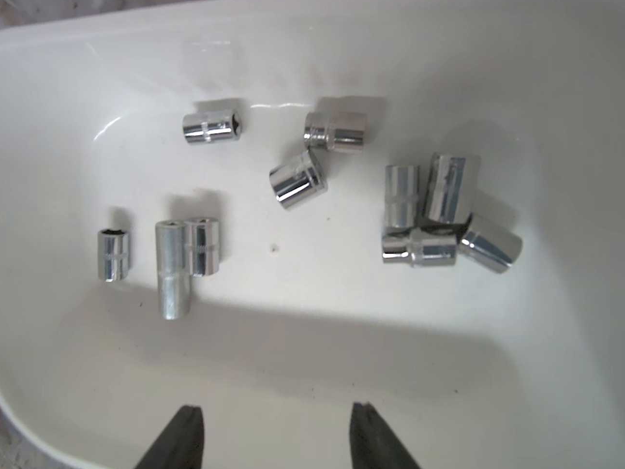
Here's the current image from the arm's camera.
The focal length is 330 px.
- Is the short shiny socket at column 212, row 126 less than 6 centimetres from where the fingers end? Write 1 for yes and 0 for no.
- 0
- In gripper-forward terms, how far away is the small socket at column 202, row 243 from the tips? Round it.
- 0.08 metres.
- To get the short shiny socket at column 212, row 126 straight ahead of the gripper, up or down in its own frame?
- Up.
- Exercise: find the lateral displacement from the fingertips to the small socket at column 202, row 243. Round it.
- Left 0.04 metres.
